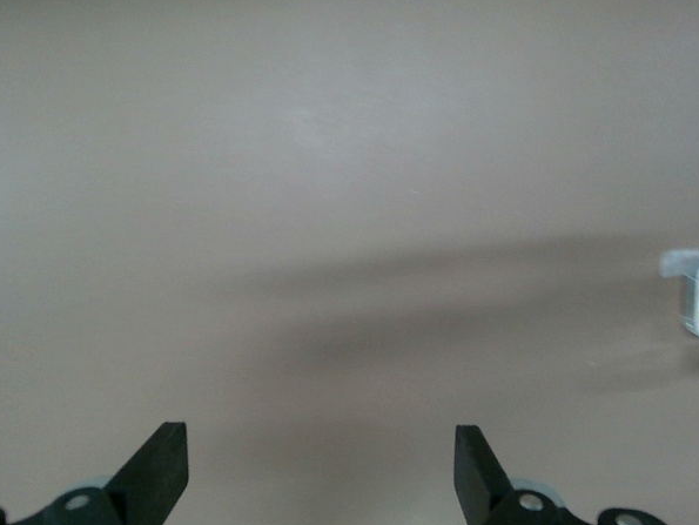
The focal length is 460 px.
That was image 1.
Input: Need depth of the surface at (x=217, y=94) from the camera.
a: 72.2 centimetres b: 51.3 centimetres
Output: b: 51.3 centimetres
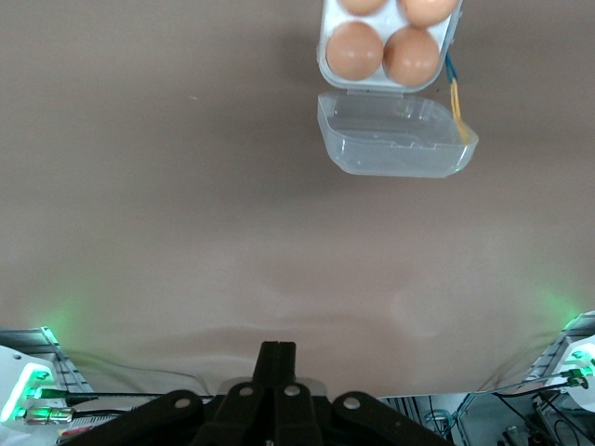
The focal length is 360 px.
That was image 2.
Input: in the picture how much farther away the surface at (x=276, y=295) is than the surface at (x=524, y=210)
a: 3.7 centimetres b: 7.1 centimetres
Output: b: 7.1 centimetres
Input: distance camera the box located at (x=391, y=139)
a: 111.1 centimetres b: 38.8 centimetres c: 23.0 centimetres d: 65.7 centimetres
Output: c: 23.0 centimetres
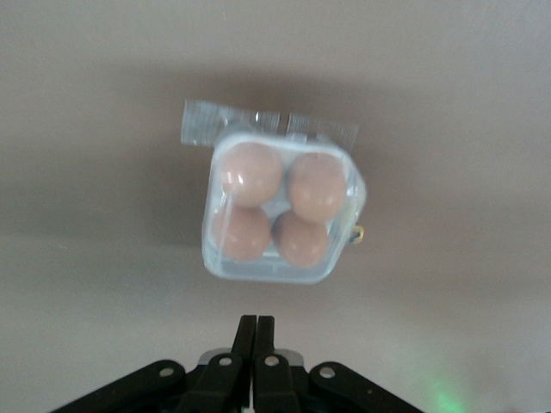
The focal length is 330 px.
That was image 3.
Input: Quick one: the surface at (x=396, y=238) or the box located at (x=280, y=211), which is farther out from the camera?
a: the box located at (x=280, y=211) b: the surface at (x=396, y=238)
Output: b: the surface at (x=396, y=238)
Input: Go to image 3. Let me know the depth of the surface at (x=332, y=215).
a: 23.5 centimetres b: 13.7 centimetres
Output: a: 23.5 centimetres
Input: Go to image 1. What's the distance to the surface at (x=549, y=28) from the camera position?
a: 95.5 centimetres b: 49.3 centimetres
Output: b: 49.3 centimetres
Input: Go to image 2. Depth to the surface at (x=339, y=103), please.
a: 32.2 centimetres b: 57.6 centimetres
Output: a: 32.2 centimetres
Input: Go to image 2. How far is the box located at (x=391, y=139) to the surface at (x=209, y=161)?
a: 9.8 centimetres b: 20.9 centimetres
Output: b: 20.9 centimetres
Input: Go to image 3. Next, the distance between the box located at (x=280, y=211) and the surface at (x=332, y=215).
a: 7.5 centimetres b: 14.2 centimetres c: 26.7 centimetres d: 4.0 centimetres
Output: d: 4.0 centimetres
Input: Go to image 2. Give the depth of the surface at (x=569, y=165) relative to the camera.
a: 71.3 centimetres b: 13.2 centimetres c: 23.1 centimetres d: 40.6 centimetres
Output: d: 40.6 centimetres
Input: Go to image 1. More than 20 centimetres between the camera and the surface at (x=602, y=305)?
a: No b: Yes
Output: b: Yes
